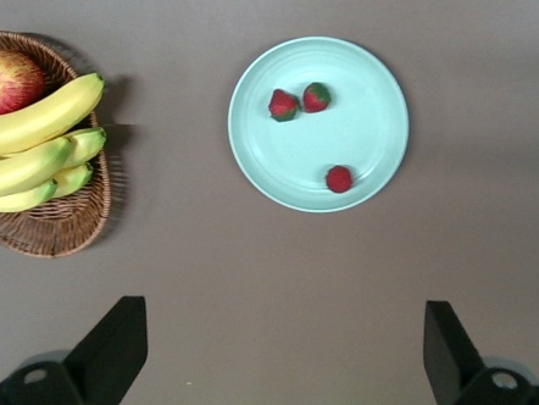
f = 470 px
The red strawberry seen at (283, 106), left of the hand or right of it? It's left for the red strawberry seen at (283, 106).
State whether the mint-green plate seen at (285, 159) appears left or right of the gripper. For the mint-green plate seen at (285, 159), it's left.
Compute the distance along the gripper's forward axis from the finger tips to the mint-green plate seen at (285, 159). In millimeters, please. The mint-green plate seen at (285, 159): 396 millimeters.
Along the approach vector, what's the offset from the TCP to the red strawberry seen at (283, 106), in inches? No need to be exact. 14 inches.
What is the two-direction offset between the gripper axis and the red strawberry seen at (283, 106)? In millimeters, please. You'd move 26 millimeters left and 77 millimeters up.
